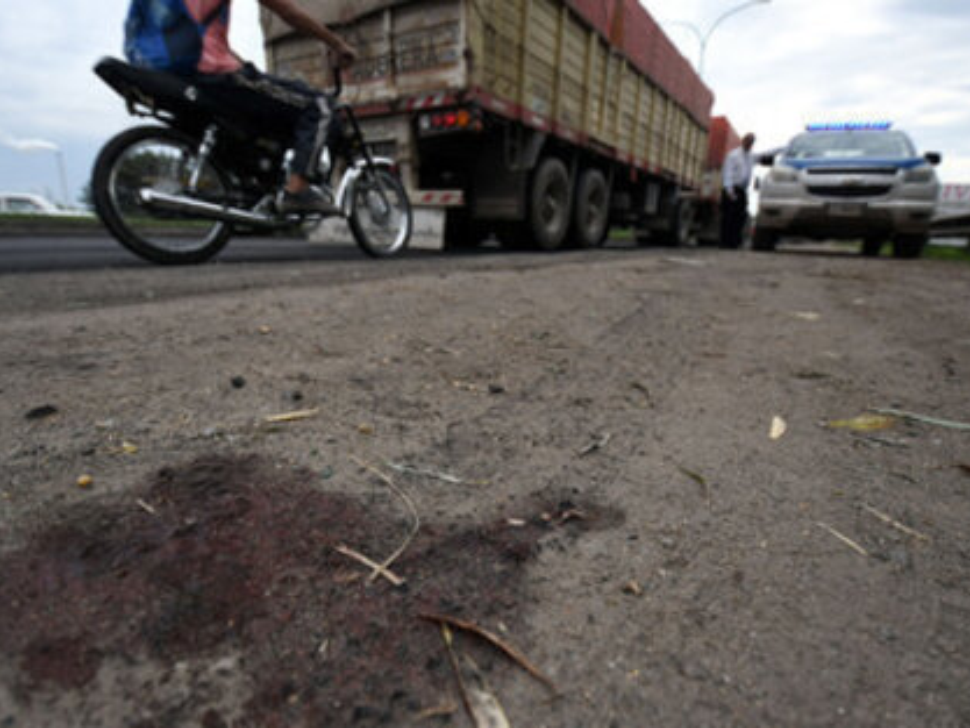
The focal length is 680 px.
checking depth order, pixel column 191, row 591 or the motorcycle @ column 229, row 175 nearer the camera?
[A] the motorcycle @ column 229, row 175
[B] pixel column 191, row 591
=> B
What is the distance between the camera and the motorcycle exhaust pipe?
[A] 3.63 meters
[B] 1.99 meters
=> A
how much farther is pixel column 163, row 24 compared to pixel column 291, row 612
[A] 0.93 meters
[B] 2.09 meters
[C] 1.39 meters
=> B
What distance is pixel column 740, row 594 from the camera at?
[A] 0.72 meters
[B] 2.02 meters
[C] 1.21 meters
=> C
